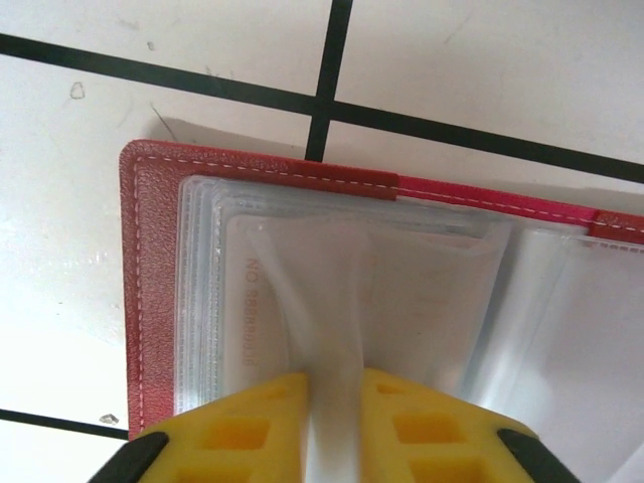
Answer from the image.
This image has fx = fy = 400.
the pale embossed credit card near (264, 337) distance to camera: 9.2 cm.
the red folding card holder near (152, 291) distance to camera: 9.3 cm.
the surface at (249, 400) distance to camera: 7.5 cm.
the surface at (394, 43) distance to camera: 7.9 cm.
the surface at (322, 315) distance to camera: 8.8 cm.
